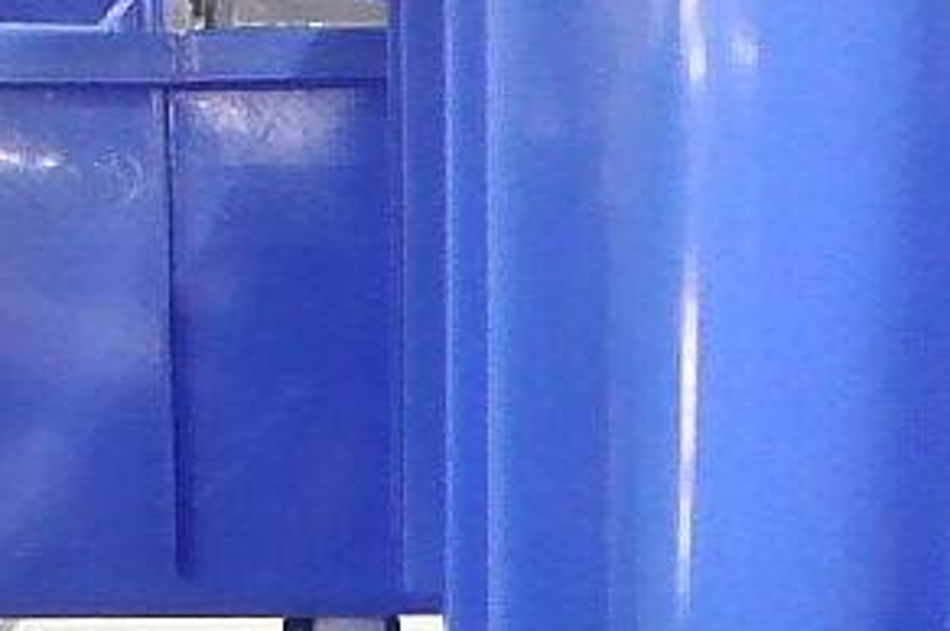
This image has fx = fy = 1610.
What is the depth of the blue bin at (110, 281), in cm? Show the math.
Actual size: about 18.2 cm
Opposite edges: (108, 36), (113, 612)
Size in the image = sqrt((113 - 108)^2 + (612 - 36)^2) = 576 px
Depth = focal length * actual size / size in the image = 1610 * 18.2 / 576 = 50.9 cm
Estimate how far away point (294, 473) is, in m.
0.522
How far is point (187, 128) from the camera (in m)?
0.494
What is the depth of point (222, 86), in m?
0.488
